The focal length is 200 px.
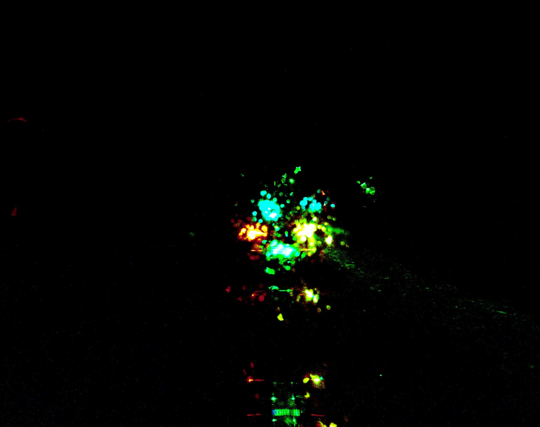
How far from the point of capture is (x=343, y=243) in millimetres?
8747

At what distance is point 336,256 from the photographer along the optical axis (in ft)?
21.2

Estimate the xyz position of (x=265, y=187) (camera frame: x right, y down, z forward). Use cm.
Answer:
(-208, -620, 5061)

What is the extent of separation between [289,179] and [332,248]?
42521 millimetres

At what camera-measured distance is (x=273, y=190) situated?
50070 millimetres

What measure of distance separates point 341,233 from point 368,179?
892cm

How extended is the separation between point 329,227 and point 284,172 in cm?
3964

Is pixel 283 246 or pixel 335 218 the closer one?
pixel 283 246

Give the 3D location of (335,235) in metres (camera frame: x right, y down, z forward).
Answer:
(3.67, 1.34, 12.05)

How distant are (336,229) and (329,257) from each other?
585 centimetres

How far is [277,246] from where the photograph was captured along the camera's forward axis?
195 inches

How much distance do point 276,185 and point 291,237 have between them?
45.7 metres

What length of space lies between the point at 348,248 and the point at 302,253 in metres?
3.67

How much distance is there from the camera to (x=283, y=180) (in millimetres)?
49701

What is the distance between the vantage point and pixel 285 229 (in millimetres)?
4940

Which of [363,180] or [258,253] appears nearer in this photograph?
[258,253]

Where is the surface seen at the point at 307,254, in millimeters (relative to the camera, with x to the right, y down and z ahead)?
(822, 1004, 4931)

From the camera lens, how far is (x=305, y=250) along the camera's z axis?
4950 millimetres

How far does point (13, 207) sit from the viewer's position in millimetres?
10138

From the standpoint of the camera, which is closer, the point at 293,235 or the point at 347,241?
the point at 293,235

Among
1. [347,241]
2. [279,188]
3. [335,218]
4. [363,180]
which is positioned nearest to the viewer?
[347,241]

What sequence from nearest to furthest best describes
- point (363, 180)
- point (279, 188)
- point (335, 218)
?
point (335, 218) → point (363, 180) → point (279, 188)

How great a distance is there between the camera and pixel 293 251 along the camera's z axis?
15.9ft
